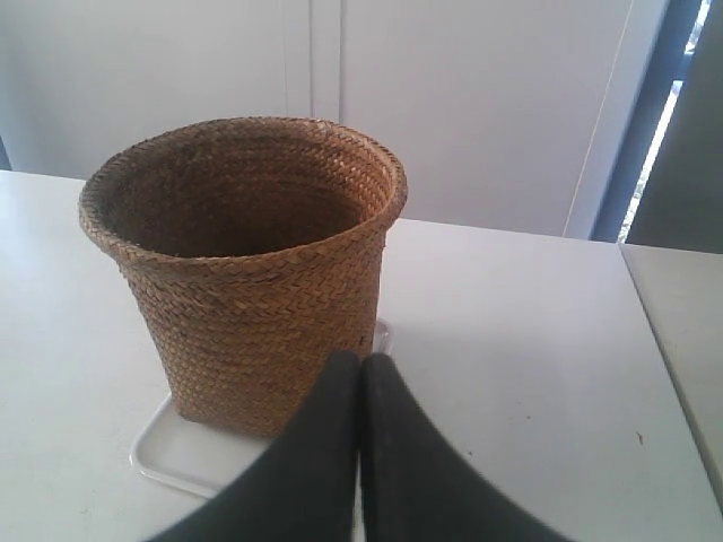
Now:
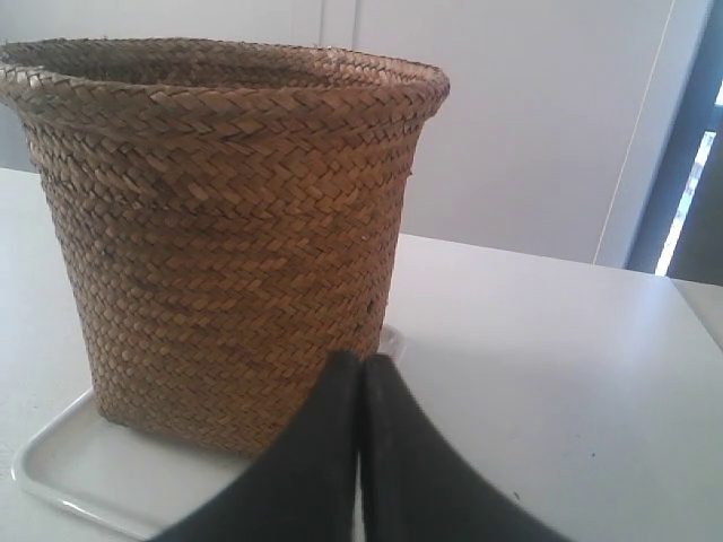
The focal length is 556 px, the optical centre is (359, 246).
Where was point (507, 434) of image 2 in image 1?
[467, 409]
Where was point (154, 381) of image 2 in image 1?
[218, 402]
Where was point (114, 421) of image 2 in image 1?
[190, 420]
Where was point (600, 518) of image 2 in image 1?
[525, 469]
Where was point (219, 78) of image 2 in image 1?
[234, 148]
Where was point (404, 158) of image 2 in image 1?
[377, 247]
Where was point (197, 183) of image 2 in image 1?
[240, 301]
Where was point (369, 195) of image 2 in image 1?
[354, 282]
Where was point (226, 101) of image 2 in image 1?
[256, 265]
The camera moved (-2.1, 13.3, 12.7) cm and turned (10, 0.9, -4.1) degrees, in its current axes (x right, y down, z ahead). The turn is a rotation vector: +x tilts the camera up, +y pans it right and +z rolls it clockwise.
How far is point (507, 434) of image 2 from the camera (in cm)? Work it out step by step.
Match in image 1: (467, 409)
Lens distortion: small
With the camera's turn undone = (467, 409) rotated by (-10, -0.9, 4.1) degrees = (449, 528)
Shift in y = 528 - 434 = 94 px
Pixels from centre = 528 - 246 = 282 px
Depth = (focal length * move down - pixels from centre * move ahead) / shift = (556 * 13.3 - 282 * 12.7) / 94 = (7394.8 - 3581.4) / 94 = 3813.4 / 94 = 40.6 cm
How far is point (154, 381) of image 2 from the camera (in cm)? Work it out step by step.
Match in image 1: (218, 402)
Lens distortion: small
With the camera's turn undone = (218, 402) rotated by (-10, -0.9, 4.1) degrees = (184, 502)
Shift in y = 502 - 381 = 121 px
Pixels from centre = 502 - 246 = 256 px
Depth = (focal length * move down - pixels from centre * move ahead) / shift = (556 * 13.3 - 256 * 12.7) / 121 = (7394.8 - 3251.2) / 121 = 4143.6 / 121 = 34.2 cm
